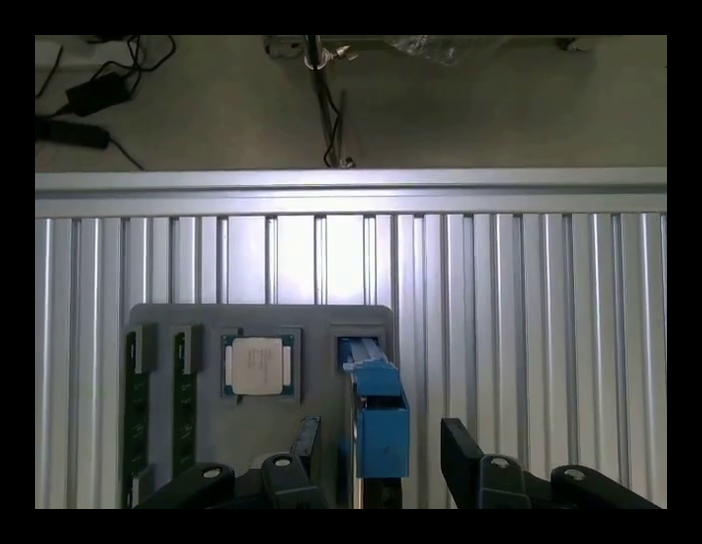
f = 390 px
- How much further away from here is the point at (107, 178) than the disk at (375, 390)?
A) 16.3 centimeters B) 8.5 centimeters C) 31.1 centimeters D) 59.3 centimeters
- A) 16.3 centimeters
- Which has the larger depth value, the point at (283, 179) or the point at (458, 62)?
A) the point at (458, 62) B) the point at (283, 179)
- A) the point at (458, 62)
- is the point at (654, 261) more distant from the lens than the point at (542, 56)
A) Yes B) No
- B) No
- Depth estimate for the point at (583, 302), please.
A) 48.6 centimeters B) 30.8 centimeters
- B) 30.8 centimeters
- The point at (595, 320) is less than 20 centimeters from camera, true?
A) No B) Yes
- A) No
